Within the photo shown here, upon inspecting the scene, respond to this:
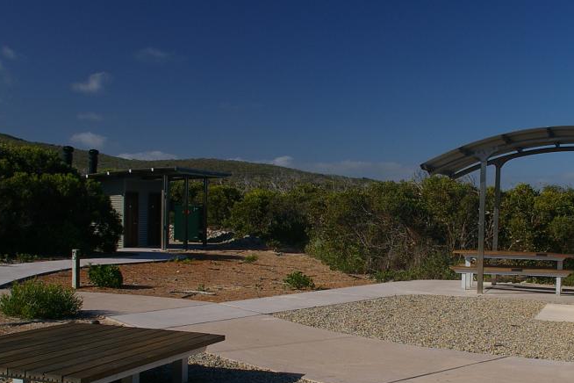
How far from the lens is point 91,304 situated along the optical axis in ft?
36.0

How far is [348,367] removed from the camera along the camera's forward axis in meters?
6.58

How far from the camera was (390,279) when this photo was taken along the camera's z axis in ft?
54.0

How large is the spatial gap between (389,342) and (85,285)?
754cm

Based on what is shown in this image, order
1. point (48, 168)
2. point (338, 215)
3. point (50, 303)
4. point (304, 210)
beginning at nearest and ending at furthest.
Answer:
point (50, 303) < point (338, 215) < point (48, 168) < point (304, 210)

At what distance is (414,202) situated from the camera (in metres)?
17.5

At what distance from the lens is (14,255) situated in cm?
2066

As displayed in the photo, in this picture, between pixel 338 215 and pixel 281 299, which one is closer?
pixel 281 299

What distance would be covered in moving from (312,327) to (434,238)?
30.4ft

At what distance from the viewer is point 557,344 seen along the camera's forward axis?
7.70 m

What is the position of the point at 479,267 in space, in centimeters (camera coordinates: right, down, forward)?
(363, 143, 1256)

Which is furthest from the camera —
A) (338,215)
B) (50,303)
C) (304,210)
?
(304,210)

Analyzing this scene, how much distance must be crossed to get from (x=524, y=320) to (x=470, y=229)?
7.59m

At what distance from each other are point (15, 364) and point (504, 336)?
5.73 meters

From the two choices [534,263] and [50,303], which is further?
[534,263]

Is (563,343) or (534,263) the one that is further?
(534,263)

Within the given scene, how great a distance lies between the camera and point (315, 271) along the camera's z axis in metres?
18.5

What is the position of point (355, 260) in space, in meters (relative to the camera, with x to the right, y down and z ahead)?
(1.85, 1.85, 18.21)

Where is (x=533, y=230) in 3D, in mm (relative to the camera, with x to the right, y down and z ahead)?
(6029, 945, 16190)

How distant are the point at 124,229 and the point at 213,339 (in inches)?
778

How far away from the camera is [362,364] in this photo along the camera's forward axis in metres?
6.76

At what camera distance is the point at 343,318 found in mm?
9860

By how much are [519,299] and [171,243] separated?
62.8 feet
